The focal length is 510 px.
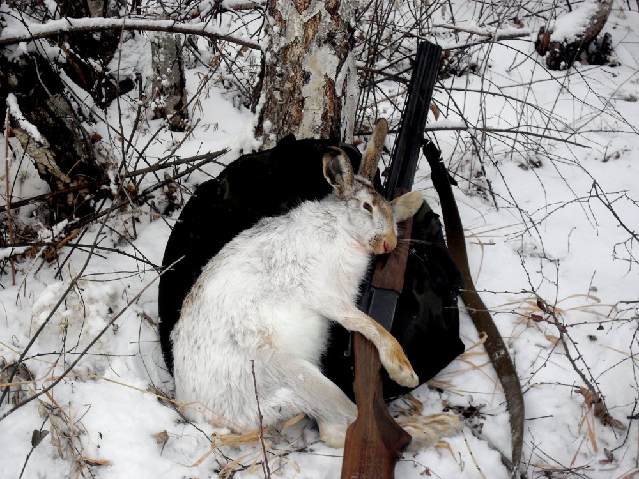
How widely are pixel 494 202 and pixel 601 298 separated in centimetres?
108

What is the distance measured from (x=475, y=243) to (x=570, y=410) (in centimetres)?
135

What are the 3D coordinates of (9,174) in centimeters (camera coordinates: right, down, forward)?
(-218, -46, 361)

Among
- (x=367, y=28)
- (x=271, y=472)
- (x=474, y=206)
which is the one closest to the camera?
(x=271, y=472)

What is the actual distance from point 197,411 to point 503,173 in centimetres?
307

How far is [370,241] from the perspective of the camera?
294 cm

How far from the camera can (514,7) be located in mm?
5902

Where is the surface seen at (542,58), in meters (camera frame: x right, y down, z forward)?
(2.41, -1.95, 5.52)

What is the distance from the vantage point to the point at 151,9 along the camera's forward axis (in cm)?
526

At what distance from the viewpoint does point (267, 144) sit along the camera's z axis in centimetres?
347

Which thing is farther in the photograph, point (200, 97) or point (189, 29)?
point (200, 97)

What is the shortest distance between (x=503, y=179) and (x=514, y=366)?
1457 mm

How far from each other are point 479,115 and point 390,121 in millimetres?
745

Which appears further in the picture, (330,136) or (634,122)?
(634,122)

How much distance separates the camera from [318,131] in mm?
3389

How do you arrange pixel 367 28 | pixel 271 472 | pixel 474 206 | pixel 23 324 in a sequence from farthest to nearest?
pixel 367 28
pixel 474 206
pixel 23 324
pixel 271 472

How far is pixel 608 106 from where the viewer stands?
479 centimetres

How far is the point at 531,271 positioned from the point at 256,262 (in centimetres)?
187

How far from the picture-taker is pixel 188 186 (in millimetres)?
3879

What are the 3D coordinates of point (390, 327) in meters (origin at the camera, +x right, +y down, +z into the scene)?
(0.39, 0.49, 2.82)

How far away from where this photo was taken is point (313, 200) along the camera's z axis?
334 cm

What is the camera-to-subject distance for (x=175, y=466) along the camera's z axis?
2.51 m
